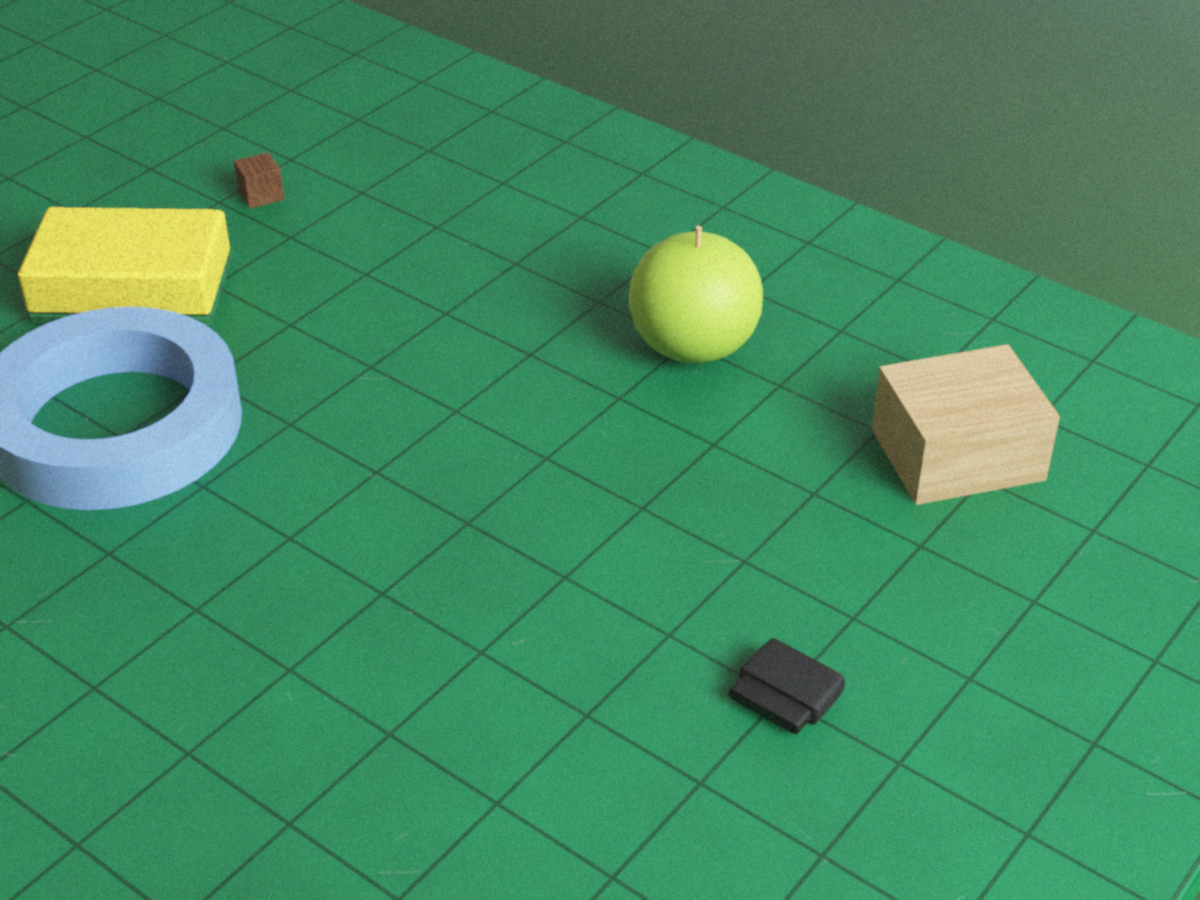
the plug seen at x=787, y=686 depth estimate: 69 centimetres
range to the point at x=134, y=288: 86 centimetres
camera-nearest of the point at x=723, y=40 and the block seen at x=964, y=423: the block seen at x=964, y=423
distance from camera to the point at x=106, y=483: 77 centimetres
